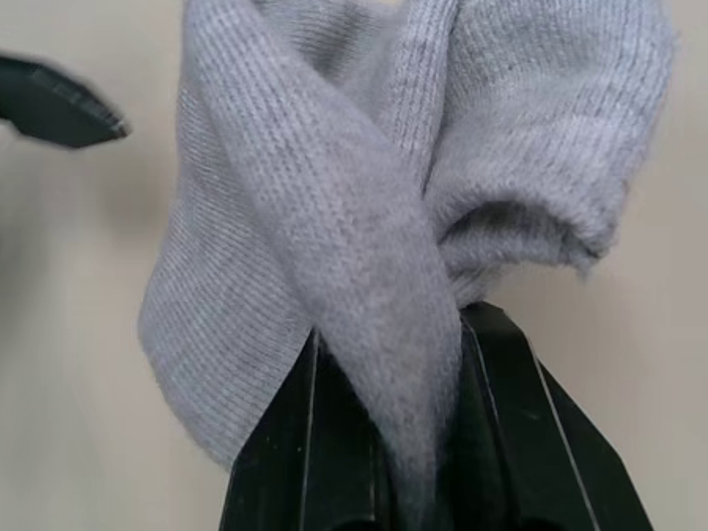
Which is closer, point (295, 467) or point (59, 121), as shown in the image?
point (295, 467)

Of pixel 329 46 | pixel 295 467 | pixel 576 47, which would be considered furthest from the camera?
pixel 329 46

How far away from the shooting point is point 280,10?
11.4cm

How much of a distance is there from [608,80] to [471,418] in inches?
1.74

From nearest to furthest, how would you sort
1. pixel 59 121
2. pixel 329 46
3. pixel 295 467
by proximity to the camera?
pixel 295 467, pixel 329 46, pixel 59 121

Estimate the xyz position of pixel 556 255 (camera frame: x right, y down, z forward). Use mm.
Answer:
(24, -1, 73)

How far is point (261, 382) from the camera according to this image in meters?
0.098

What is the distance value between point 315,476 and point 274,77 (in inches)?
1.84

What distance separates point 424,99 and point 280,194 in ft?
0.114

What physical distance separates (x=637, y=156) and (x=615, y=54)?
14 mm

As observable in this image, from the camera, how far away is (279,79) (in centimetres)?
7.5

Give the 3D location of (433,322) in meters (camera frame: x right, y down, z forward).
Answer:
(0.009, 0.006, 0.067)

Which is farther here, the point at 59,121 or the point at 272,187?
the point at 59,121

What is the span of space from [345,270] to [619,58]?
1.76 inches

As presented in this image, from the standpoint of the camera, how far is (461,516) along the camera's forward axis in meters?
0.062

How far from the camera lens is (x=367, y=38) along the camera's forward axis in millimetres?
117

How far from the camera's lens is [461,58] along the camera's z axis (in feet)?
0.306

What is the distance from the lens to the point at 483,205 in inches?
2.99

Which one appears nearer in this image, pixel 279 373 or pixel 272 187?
pixel 272 187

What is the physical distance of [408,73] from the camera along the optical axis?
9.2cm

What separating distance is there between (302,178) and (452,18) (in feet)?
0.146

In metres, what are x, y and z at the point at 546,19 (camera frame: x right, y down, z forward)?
(0.027, -0.034, 0.084)

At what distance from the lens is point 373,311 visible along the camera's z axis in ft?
0.204
